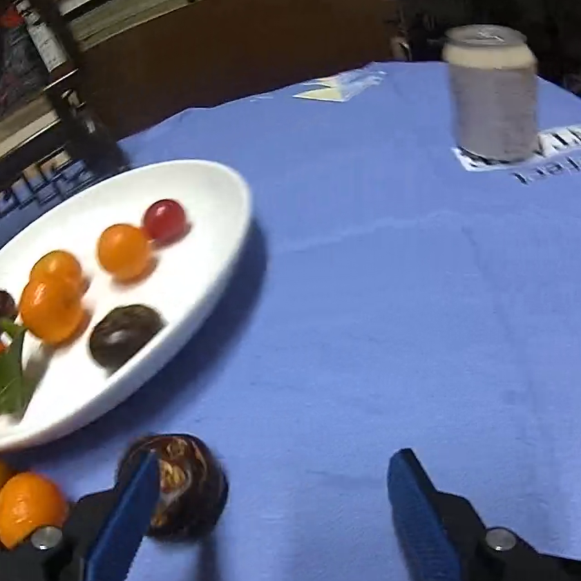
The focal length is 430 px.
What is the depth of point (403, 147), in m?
0.288
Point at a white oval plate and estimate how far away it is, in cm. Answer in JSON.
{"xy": [70, 378], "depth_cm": 21.8}
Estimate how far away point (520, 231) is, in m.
0.199
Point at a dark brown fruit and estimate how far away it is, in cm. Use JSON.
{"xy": [124, 328], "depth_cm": 18.8}
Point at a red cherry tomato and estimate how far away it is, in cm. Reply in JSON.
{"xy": [162, 222], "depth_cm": 26.0}
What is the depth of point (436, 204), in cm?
23.4
